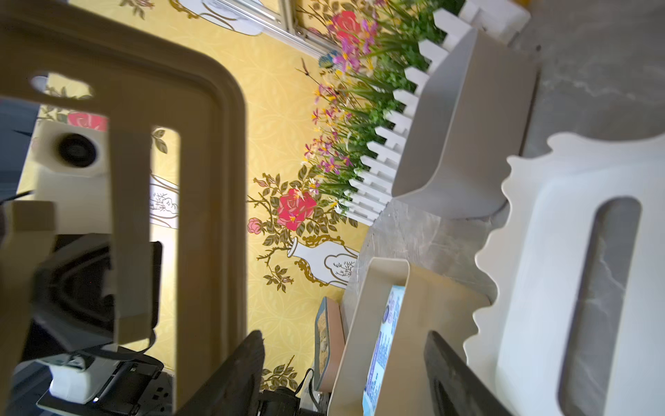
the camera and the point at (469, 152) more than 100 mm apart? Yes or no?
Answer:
Yes.
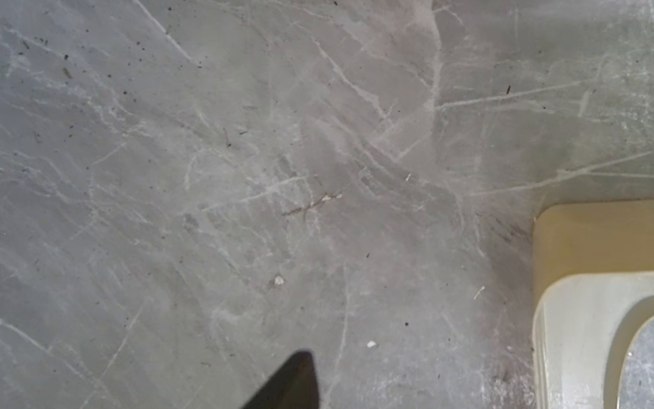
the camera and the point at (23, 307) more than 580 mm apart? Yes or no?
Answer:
No.
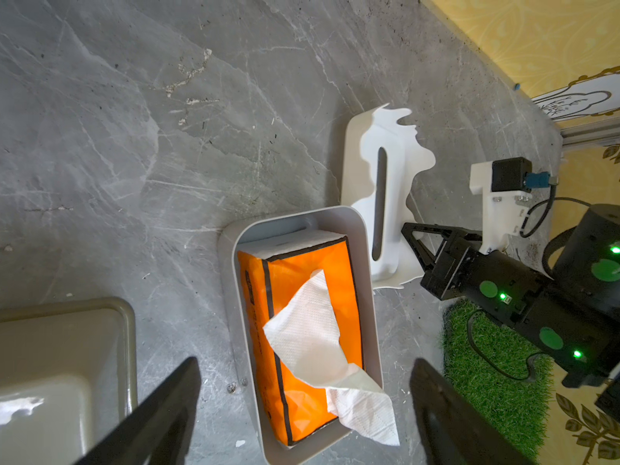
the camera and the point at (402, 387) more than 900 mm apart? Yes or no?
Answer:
No.
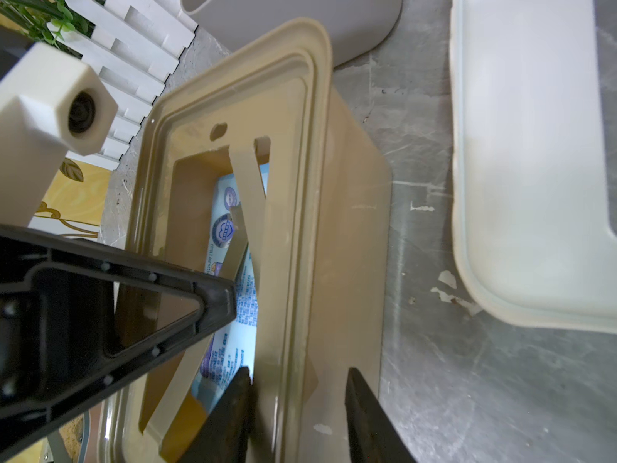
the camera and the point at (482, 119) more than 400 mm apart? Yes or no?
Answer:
No.
